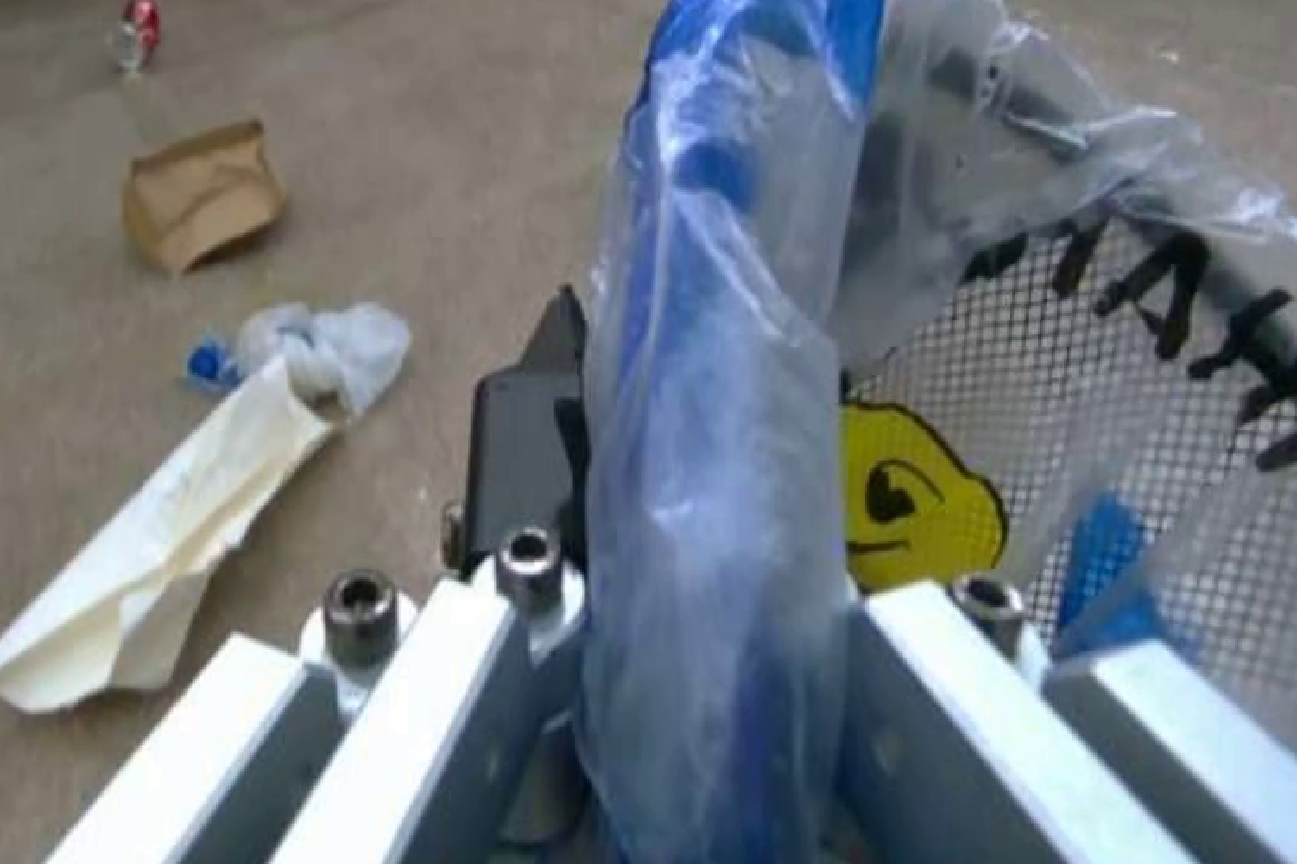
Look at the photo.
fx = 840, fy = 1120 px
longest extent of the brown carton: 15.6 cm
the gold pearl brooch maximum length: no gold pearl brooch in this image
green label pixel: not in frame
